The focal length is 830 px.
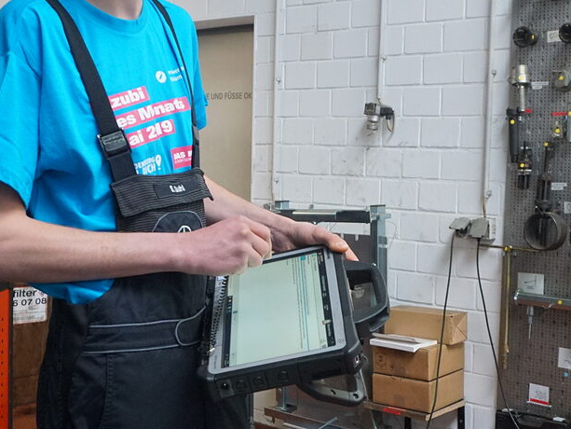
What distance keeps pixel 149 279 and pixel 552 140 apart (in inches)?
95.7

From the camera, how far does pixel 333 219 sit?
334cm

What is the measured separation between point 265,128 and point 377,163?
0.73 m

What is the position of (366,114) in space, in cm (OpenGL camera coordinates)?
(37, 46, -377)

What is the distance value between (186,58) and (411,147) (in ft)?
7.86

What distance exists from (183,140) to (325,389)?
7.37ft

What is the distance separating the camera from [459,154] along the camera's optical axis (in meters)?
3.54

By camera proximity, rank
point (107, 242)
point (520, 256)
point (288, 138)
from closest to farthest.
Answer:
point (107, 242) < point (520, 256) < point (288, 138)

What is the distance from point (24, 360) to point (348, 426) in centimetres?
191

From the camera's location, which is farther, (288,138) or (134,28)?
(288,138)

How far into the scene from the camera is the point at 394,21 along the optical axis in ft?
12.2

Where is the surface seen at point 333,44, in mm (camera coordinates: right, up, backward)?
(233, 816, -3925)

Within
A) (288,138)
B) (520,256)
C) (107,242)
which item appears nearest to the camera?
(107,242)

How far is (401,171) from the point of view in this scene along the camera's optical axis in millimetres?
3733

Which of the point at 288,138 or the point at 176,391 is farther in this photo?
the point at 288,138

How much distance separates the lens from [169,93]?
4.25 ft

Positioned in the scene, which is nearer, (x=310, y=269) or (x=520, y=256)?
(x=310, y=269)

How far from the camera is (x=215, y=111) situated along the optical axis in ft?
15.2

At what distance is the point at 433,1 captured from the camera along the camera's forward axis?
3576 millimetres

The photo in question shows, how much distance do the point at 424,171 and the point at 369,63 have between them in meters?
0.58

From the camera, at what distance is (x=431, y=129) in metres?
3.62

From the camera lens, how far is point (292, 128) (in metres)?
4.12

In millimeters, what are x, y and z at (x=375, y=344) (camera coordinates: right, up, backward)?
(366, -521, -3382)
